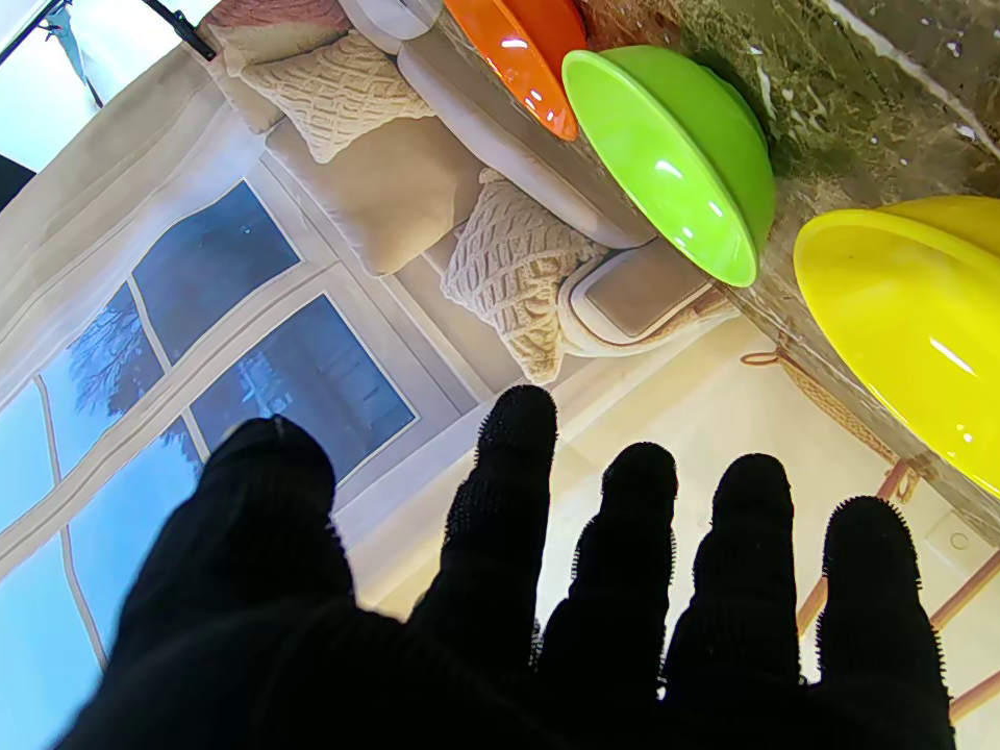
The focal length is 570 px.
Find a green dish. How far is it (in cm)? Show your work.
Position in the image: (669, 126)
Edge pixels: (606, 51), (763, 242)
Size in the image = sqrt((763 - 606)^2 + (242 - 51)^2) = 247 px
Physical size: about 11.2 cm
Depth = focal length * physical size / size in the image = 570 * 11.2 / 247 = 25.8 cm
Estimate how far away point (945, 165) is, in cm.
19.5
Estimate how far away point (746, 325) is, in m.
0.59
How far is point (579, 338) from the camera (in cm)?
59.5
